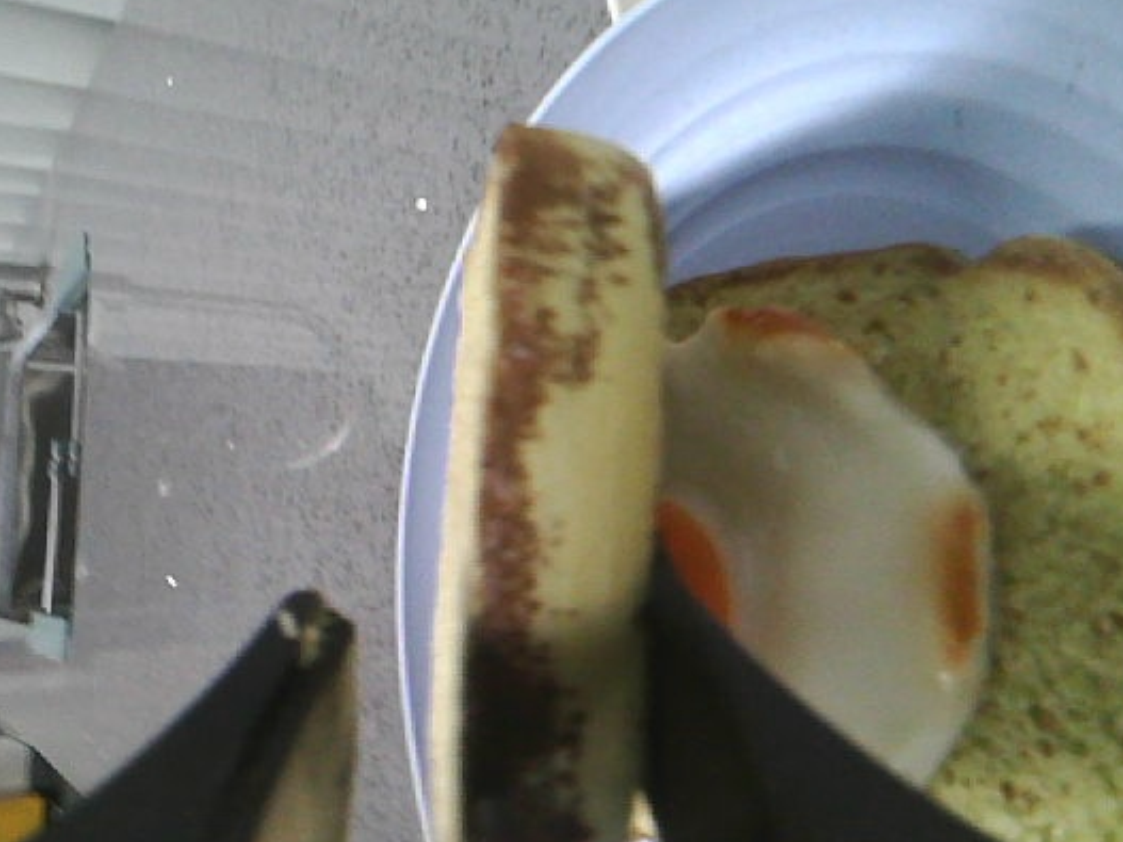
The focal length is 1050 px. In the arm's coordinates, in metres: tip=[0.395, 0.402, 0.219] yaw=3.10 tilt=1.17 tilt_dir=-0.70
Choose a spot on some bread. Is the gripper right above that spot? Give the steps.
Bread: pixel (1015, 350)
Going straight down, the gripper lands at: (872, 656)
Gap right in the picture ≈ 0.021 m
Gap up in the picture ≈ 0.038 m
Picture right, in the arm's axes = (cos(yaw), sin(yaw)) = (cos(3.10), sin(3.10)) = (-0.999, 0.042)
Picture up, in the arm's axes = (-sin(yaw), cos(yaw)) = (-0.042, -0.999)
Move = gap right × picture right + gap up × picture up = 0.021 × (-0.999, 0.042) + 0.038 × (-0.042, -0.999) = (-0.023, -0.037) m
Goal = tip + move = (0.395, 0.402) + (-0.023, -0.037) = (0.372, 0.365) m
Length of the move = √((-0.023)² + (-0.037)²) = 0.044 m
Lined up (within 0.02 m)? 0.044 ≥ 0.02, so no
